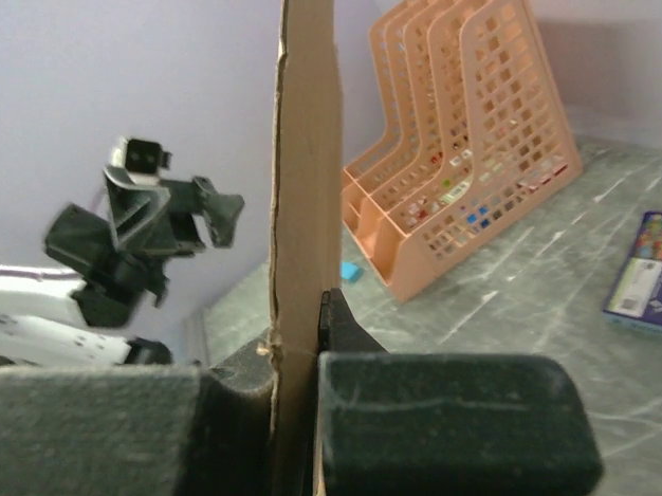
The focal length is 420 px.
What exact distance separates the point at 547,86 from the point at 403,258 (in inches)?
10.99

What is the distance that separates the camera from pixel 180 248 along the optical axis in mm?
438

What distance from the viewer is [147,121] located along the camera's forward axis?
2.619 ft

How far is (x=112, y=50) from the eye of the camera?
0.74 m

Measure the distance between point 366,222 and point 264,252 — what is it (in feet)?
1.13

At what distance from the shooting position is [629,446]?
13.14 inches

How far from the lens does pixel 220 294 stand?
977 millimetres

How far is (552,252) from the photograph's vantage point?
511 mm

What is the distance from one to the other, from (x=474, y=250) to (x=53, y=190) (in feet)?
2.52

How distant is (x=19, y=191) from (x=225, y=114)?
0.41 meters

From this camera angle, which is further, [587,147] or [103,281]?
[587,147]

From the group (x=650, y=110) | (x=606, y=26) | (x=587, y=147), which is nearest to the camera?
(x=606, y=26)

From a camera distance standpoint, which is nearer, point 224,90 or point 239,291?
point 224,90

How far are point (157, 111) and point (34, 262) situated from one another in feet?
1.27

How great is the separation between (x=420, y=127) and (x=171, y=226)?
0.41 m

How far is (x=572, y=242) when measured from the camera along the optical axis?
1.645 feet

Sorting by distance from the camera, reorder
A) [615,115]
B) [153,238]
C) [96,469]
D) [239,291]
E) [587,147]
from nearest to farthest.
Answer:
[96,469]
[153,238]
[615,115]
[587,147]
[239,291]

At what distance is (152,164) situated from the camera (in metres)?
0.49

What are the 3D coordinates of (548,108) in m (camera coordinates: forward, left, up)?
(0.514, -0.275, 0.177)

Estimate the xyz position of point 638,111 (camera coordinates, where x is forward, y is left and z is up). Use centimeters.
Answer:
(52.9, -40.3, 17.9)

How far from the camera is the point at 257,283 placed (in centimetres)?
89.1

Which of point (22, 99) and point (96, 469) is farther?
point (22, 99)

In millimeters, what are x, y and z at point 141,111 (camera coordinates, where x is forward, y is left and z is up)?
(789, 361, 259)
